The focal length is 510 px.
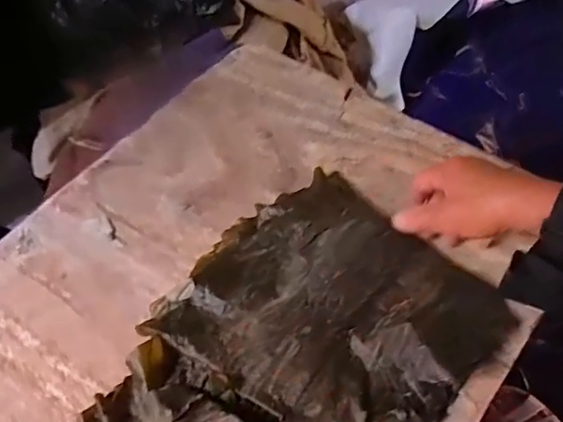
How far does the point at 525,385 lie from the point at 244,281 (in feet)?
1.77

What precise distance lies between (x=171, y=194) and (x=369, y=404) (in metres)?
0.29

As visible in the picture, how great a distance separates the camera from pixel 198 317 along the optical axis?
433 mm

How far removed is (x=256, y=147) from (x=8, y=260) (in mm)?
253

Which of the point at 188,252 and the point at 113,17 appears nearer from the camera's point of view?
the point at 188,252

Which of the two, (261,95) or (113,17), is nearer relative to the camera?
(261,95)

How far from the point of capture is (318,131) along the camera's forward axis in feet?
1.82

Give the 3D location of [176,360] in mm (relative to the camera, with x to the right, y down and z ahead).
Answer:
(-84, 124, 427)

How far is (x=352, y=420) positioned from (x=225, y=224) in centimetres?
22.5

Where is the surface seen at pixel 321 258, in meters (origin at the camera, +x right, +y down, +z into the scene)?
(0.035, 0.041, 0.433)

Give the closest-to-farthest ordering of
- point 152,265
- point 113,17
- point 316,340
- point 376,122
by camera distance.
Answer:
point 316,340 → point 152,265 → point 376,122 → point 113,17

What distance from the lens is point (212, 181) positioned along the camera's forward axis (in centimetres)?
53.6

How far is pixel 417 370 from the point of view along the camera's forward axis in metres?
0.36

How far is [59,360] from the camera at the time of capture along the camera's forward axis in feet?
1.48

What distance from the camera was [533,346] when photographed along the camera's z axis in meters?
0.76

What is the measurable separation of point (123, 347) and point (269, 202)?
0.18 meters

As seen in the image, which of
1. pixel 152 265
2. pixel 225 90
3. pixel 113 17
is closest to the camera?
pixel 152 265

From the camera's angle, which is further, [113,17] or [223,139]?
[113,17]

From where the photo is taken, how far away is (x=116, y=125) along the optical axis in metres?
0.90

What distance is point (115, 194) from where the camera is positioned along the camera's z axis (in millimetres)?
545

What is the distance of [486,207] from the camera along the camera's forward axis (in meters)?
0.35

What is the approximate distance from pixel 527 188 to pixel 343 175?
8.23 inches

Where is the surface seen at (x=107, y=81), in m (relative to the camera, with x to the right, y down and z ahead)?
(-0.272, -0.202, 0.930)
